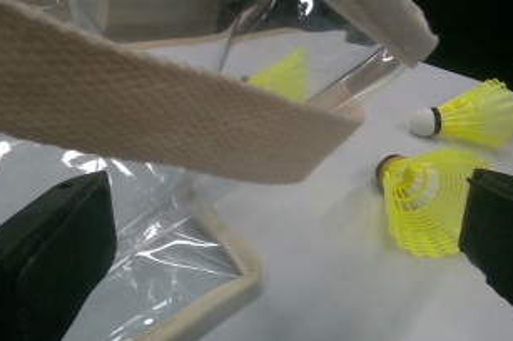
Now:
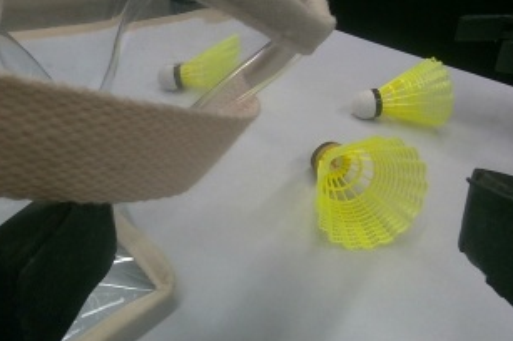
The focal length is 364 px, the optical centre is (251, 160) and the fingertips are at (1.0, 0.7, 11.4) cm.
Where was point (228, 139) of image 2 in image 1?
[337, 138]
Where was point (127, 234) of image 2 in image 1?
[215, 225]
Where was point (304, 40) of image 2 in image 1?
[415, 55]
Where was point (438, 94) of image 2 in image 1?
[500, 114]
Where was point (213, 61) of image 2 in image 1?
[279, 77]
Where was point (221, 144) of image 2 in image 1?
[331, 142]
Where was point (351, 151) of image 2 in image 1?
[417, 164]
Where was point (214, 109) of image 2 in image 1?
[326, 109]
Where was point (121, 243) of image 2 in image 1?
[209, 232]
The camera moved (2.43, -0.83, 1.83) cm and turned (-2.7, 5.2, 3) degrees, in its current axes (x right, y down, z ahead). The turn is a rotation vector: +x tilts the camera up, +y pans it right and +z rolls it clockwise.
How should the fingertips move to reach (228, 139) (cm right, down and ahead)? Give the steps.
In image 1: (337, 138)
Lens distortion: small
Without the rotation = (337, 138) rotated by (2.7, -5.2, -3) degrees = (301, 118)
Shift in x = 301 − 228 = 73 px
Pixels from centre = 301 − 251 = 50 px
Depth = (focal length × move right − pixels from centre × move ahead) / shift = (364 × 2.43 − 50 × 1.83) / 73 = (884.52 − 91.5) / 73 = 793.02 / 73 = 10.9 cm
Right of the camera = (x − centre x) × depth / focal length = (228 − 251) × 10.9 / 364 = -0.7 cm
Down from the camera = (y − centre y) × depth / focal length = (139 − 160) × 10.9 / 364 = -0.6 cm
Offset = (right, down, depth) − fingertips = (-0.7, -0.6, 10.9) − (1.0, 0.7, 11.4) = (-1.7, -1.3, -0.5) cm
Would closing now pinch that exact spot? maybe
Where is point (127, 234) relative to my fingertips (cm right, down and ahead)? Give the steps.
In image 1: (215, 225)
Lens distortion: small
Without the rotation = (215, 225) rotated by (2.7, -5.2, -3) degrees = (185, 211)
Shift in x = 185 − 127 = 58 px
Pixels from centre = 185 − 251 = -66 px
Depth = (focal length × move right − pixels from centre × move ahead) / shift = (364 × 2.43 − (-66) × 1.83) / 58 = (884.52 − (-120.78)) / 58 = 1005.3 / 58 = 17.3 cm
Right of the camera = (x − centre x) × depth / focal length = (127 − 251) × 17.3 / 364 = -5.9 cm
Down from the camera = (y − centre y) × depth / focal length = (234 − 160) × 17.3 / 364 = 3.5 cm
Offset = (right, down, depth) − fingertips = (-5.9, 3.5, 17.3) − (1.0, 0.7, 11.4) = (-6.9, 2.8, 5.9) cm
Would closing now pinch that exact spot? no
